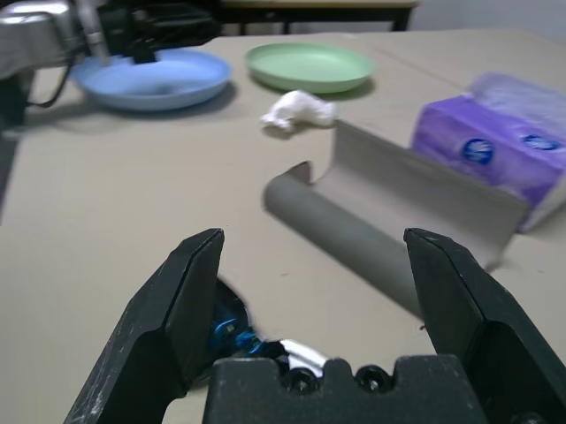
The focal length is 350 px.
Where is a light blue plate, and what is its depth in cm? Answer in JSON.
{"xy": [187, 77], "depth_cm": 48.4}
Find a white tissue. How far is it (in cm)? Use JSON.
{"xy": [297, 106], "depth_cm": 36.5}
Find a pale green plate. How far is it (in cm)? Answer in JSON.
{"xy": [313, 68], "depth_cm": 54.8}
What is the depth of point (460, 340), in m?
0.085
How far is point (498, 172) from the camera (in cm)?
26.9
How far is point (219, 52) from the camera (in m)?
0.601
